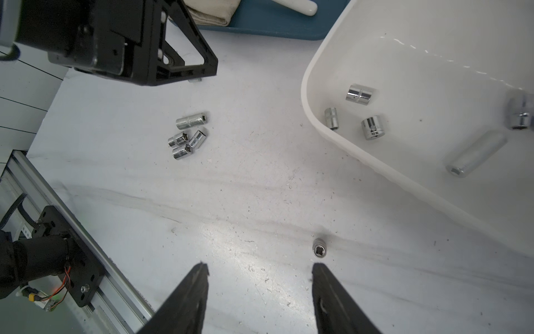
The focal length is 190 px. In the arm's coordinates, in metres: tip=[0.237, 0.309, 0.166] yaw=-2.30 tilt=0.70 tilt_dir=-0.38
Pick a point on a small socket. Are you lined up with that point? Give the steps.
Small socket: at (319, 245)
Going straight down, the gripper lands at: (294, 233)
Gap right in the image ≈ 0.030 m
Gap up in the image ≈ -0.008 m
Image right, in the arm's axes = (cos(yaw), sin(yaw)) = (cos(-2.30), sin(-2.30)) = (-0.666, -0.746)
Image up, in the arm's axes = (-sin(yaw), cos(yaw)) = (0.746, -0.666)
Move = gap right * image right + gap up * image up = 0.030 * (-0.666, -0.746) + (-0.008) * (0.746, -0.666) = (-0.026, -0.017) m
New position = tip + move = (0.237, 0.309) + (-0.026, -0.017) = (0.211, 0.292) m
Distance to move = sqrt((-0.026)^2 + (-0.017)^2) = 0.031 m
Lined up (within 0.02 m)? 0.031 >= 0.02, so no
